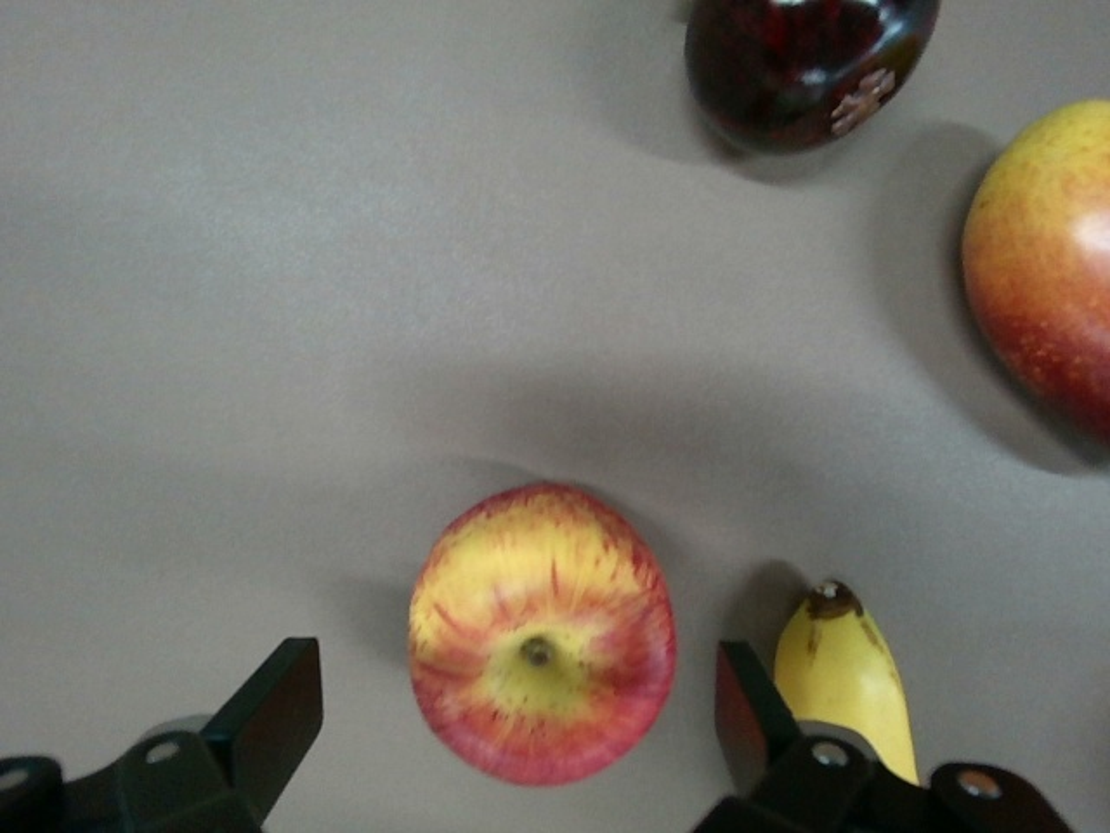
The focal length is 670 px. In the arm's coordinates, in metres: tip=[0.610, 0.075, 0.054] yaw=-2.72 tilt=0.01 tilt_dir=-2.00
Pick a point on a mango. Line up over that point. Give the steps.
Mango: pixel (1050, 261)
Going straight down, the gripper lands at: (518, 678)
Offset right in the picture: about 0.138 m
Offset up in the picture: about 0.100 m
Picture right, in the arm's axes = (cos(yaw), sin(yaw)) = (cos(-2.72), sin(-2.72)) = (-0.912, -0.409)
Picture up, in the arm's axes = (-sin(yaw), cos(yaw)) = (0.409, -0.912)
Move = offset right * picture right + offset up * picture up = 0.138 * (-0.912, -0.409) + 0.100 * (0.409, -0.912) = (-0.085, -0.148) m
Goal = tip + move = (0.610, 0.075) + (-0.085, -0.148) = (0.525, -0.073) m
Distance to move = sqrt((-0.085)^2 + (-0.148)^2) = 0.171 m
Lined up to begin with (within 0.02 m)? 0.171 >= 0.02, so no
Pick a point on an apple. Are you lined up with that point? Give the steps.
Apple: pixel (541, 632)
Going straight down, the gripper lands at: (518, 678)
Offset right in the picture: about 0.005 m
Offset up in the picture: about 0.012 m
Picture right, in the arm's axes = (cos(yaw), sin(yaw)) = (cos(-2.72), sin(-2.72)) = (-0.912, -0.409)
Picture up, in the arm's axes = (-sin(yaw), cos(yaw)) = (0.409, -0.912)
Move = offset right * picture right + offset up * picture up = 0.005 * (-0.912, -0.409) + 0.012 * (0.409, -0.912) = (0.000, -0.013) m
Goal = tip + move = (0.610, 0.075) + (0.000, -0.013) = (0.610, 0.062) m
Distance to move = sqrt(0.000^2 + (-0.013)^2) = 0.013 m
Lined up (within 0.02 m)? 0.013 < 0.02, so yes
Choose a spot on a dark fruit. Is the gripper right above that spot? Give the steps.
Dark fruit: pixel (802, 63)
Going straight down, the gripper lands at: (518, 678)
Offset right in the picture: about 0.070 m
Offset up in the picture: about 0.146 m
Picture right, in the arm's axes = (cos(yaw), sin(yaw)) = (cos(-2.72), sin(-2.72)) = (-0.912, -0.409)
Picture up, in the arm's axes = (-sin(yaw), cos(yaw)) = (0.409, -0.912)
Move = offset right * picture right + offset up * picture up = 0.070 * (-0.912, -0.409) + 0.146 * (0.409, -0.912) = (-0.004, -0.162) m
Goal = tip + move = (0.610, 0.075) + (-0.004, -0.162) = (0.606, -0.087) m
Distance to move = sqrt((-0.004)^2 + (-0.162)^2) = 0.162 m
Lined up (within 0.02 m)? 0.162 >= 0.02, so no
